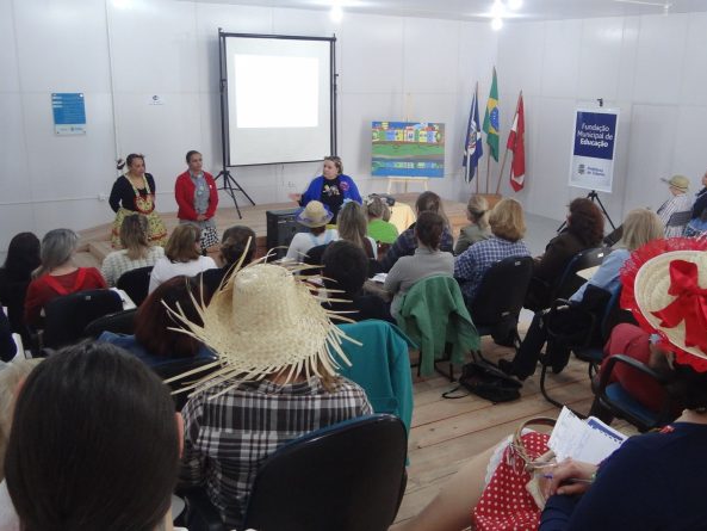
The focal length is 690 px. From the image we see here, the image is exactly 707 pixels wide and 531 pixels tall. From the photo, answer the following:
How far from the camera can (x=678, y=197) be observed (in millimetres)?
7205

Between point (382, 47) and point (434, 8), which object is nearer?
point (434, 8)

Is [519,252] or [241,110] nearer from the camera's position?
[519,252]

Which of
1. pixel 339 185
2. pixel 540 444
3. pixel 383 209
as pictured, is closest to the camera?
pixel 540 444

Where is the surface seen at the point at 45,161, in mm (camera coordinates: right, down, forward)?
(-3433, -1162, 7966)

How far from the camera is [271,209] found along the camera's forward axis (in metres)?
9.02

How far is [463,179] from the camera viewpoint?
437 inches

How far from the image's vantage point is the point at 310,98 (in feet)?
30.3

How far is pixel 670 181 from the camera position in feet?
23.9

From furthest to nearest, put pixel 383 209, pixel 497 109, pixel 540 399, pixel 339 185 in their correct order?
pixel 497 109 > pixel 339 185 > pixel 383 209 > pixel 540 399

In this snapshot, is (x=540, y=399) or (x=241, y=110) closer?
(x=540, y=399)

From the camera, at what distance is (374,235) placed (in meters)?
5.68

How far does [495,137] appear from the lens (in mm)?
10383

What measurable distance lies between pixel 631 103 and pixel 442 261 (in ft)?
19.9

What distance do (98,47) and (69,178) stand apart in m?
1.51

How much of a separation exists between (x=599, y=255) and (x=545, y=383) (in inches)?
33.5

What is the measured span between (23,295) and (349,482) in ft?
10.3

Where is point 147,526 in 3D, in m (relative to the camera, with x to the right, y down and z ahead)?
(-0.26, 0.33, 0.89)

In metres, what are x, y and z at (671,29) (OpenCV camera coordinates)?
(3.81, -2.83, 8.01)

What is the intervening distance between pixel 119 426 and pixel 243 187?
337 inches

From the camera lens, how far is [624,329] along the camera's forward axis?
9.49 feet

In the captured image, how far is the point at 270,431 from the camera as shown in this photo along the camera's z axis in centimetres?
187

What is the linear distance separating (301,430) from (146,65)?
7.32 m
